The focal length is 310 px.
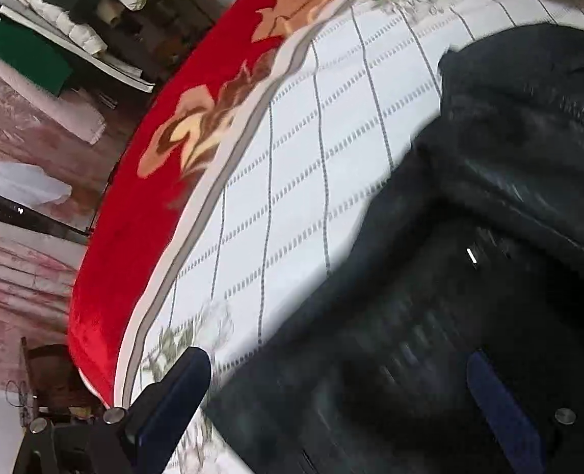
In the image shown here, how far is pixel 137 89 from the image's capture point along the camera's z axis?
1134 mm

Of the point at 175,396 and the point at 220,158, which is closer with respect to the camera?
the point at 175,396

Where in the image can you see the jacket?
(563, 177)

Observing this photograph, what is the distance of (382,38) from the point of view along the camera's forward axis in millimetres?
297

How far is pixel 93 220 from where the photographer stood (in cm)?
149.5

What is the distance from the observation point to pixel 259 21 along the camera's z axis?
1.482 ft

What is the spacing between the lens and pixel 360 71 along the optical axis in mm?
295

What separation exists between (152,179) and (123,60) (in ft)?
3.393

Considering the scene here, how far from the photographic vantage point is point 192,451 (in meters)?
0.244

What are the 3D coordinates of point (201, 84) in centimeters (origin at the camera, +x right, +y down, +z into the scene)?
(-15.3, -24.6, 45.1)

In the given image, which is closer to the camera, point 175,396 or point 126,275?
point 175,396

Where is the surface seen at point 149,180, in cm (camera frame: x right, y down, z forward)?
(-21.3, -8.4, 42.7)

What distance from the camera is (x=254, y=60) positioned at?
15.95 inches

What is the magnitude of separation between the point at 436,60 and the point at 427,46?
30 mm

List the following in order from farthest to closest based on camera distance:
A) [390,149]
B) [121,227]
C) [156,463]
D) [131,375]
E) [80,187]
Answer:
[80,187]
[121,227]
[131,375]
[390,149]
[156,463]

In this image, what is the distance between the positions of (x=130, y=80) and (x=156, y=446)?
1.401m

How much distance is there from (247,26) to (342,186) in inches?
16.17

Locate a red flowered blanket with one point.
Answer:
(192,115)

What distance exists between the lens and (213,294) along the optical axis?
0.294 meters
